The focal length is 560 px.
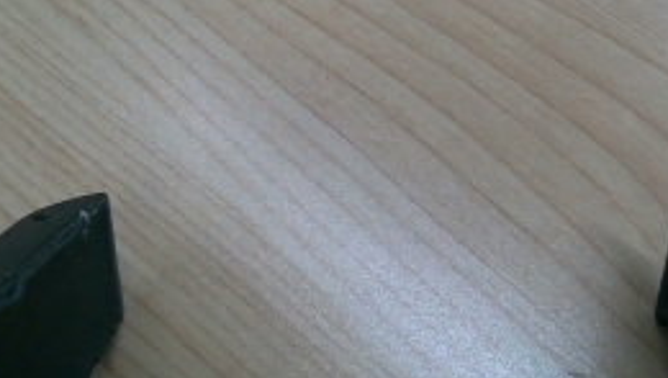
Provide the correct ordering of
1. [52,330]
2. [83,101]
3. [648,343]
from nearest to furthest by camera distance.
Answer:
[52,330] < [648,343] < [83,101]

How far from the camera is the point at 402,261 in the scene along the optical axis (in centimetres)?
10.2

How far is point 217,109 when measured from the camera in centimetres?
11.7

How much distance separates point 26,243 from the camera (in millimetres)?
69

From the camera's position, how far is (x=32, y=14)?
12.9 centimetres

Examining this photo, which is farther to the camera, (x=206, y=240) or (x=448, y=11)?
(x=448, y=11)

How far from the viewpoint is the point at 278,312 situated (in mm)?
98

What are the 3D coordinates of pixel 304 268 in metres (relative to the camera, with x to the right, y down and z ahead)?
(-0.005, 0.014, 0.101)

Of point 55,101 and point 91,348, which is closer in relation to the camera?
point 91,348

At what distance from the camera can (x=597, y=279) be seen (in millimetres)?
100

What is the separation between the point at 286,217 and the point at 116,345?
37 mm

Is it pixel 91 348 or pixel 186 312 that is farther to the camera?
pixel 186 312

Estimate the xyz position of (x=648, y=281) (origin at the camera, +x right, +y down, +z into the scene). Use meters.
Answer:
(0.056, 0.017, 0.099)

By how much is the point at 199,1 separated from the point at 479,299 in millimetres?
91

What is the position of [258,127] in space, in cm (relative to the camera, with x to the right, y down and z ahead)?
(-1.5, -1.3, 11.4)

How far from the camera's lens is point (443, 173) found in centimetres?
10.9

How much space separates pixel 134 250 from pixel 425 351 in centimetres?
5.5

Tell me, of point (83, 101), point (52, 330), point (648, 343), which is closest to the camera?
point (52, 330)

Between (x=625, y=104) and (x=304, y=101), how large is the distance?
67 mm

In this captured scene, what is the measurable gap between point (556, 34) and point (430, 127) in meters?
0.039

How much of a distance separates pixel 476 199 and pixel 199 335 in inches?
2.23

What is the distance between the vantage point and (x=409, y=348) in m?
0.095

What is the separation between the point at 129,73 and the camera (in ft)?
0.397
